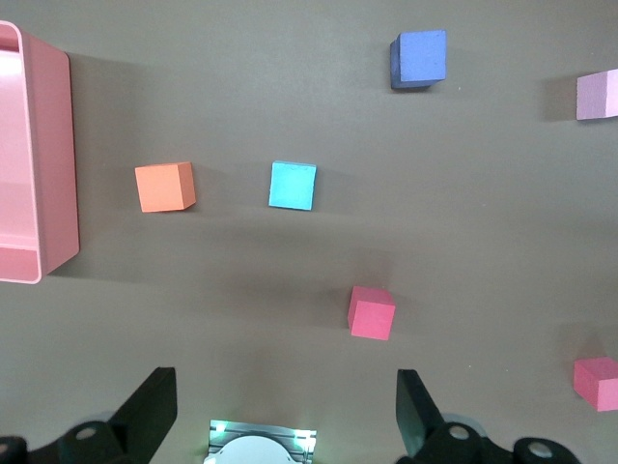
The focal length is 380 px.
* **required jaw opening for the blue cube at pixel [293, 179]:** 5.7 centimeters
* **the blue cube at pixel [293, 179] distance from lens:** 51.5 centimeters
